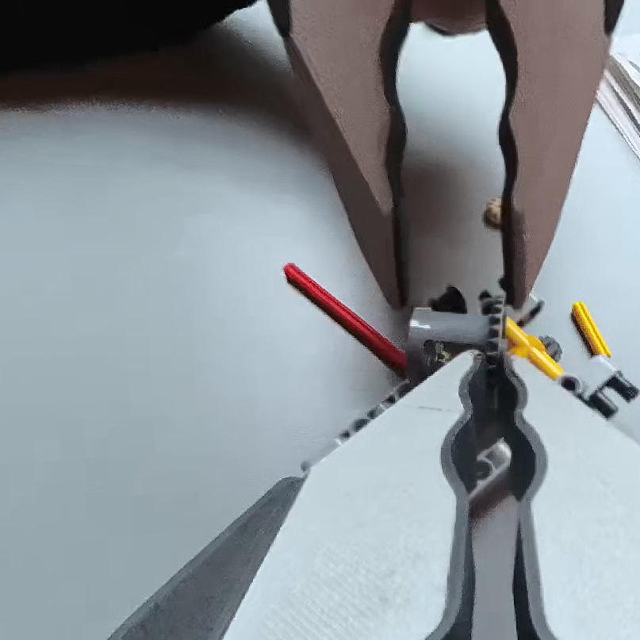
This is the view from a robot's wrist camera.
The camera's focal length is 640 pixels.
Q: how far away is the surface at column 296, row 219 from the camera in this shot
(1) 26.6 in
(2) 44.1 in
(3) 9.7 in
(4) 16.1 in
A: (3)
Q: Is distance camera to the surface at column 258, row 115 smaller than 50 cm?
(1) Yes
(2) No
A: (1)
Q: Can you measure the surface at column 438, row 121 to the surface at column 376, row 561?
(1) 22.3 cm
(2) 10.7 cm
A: (1)
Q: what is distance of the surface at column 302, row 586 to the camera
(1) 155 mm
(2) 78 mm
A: (2)
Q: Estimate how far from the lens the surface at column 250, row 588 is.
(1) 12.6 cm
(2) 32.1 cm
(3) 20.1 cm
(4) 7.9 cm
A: (4)
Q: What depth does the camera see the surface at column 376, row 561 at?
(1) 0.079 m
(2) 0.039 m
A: (1)
